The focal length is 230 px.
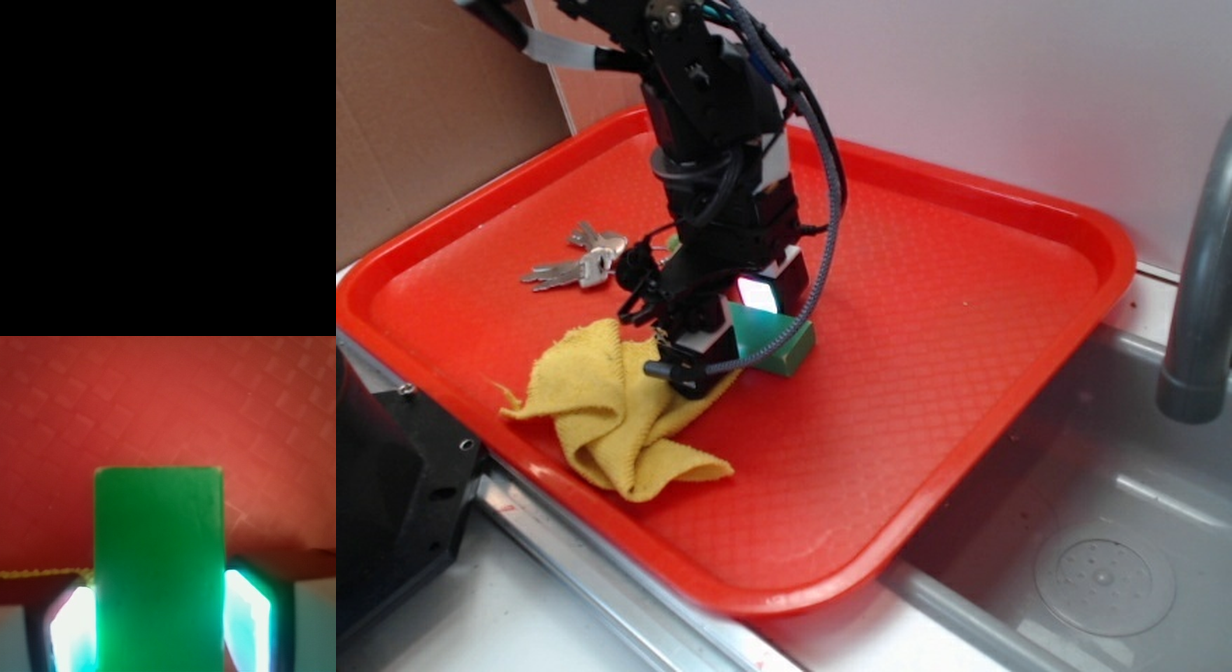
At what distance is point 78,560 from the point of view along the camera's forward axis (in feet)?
0.234

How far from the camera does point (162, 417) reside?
7.5cm

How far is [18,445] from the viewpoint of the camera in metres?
0.071

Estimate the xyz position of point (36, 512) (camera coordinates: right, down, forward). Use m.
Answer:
(-0.042, 0.003, 0.071)

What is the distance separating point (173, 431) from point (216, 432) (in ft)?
0.047

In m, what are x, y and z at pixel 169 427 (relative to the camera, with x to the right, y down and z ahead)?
(0.001, -0.025, 0.075)

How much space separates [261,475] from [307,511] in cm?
2.0

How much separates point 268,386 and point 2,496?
0.315ft

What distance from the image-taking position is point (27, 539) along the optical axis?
7.0 cm

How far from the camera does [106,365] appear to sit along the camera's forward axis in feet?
0.245

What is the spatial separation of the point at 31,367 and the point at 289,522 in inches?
3.98

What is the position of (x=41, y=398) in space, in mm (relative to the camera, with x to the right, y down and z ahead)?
(-42, -35, 72)

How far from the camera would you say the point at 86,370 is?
0.074 m

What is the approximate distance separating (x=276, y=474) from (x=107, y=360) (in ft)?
0.223

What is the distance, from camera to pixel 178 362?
7.6cm

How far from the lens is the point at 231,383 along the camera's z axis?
7.7 cm

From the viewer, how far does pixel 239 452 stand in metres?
0.077
